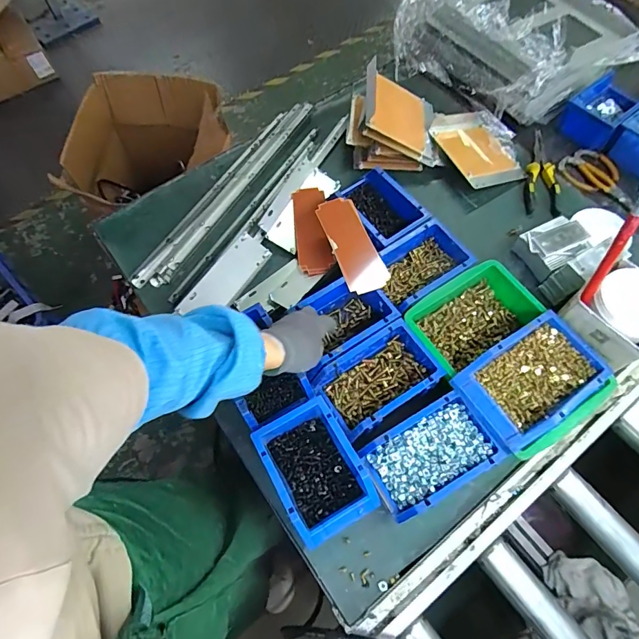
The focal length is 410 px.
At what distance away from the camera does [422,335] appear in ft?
1.936

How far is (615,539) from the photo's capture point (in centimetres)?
56.2

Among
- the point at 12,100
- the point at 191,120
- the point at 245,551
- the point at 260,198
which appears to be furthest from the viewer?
the point at 12,100

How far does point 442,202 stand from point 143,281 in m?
0.551

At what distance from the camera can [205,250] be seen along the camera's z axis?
717mm

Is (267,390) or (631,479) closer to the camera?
(267,390)

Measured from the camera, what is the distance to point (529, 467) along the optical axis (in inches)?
22.76

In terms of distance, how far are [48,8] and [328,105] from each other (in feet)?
6.767

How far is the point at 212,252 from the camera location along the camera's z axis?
715 mm

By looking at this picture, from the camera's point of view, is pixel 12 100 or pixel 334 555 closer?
pixel 334 555

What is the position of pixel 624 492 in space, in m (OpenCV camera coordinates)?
(0.764, 0.432, 1.026)

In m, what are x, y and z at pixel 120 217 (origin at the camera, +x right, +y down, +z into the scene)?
(-0.367, -0.189, 0.756)

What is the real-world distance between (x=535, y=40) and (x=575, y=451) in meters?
0.701

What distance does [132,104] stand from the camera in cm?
133.4

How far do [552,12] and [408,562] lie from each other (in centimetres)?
102.5

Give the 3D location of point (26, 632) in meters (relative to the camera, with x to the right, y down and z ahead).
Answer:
(-0.111, 0.118, 0.155)

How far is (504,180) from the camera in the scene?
0.757 metres

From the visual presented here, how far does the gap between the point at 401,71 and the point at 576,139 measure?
0.383 meters

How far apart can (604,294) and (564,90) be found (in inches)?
19.53

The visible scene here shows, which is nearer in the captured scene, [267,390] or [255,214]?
[267,390]

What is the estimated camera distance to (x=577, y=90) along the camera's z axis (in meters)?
0.795

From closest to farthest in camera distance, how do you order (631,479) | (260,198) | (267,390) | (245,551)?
(245,551)
(267,390)
(260,198)
(631,479)

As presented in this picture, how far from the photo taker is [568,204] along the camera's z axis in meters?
0.720
